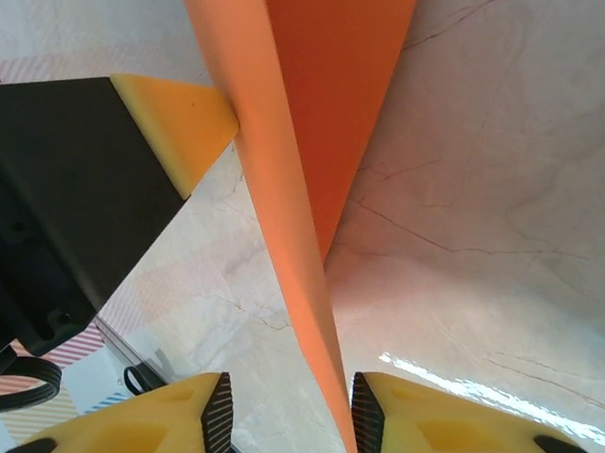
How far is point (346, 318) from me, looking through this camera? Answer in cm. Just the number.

15.3

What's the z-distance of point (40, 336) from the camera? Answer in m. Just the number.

0.104

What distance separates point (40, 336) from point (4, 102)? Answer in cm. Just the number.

5.8

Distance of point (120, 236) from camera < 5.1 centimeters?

no

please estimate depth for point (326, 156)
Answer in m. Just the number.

0.120

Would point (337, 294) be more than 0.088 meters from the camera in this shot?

yes

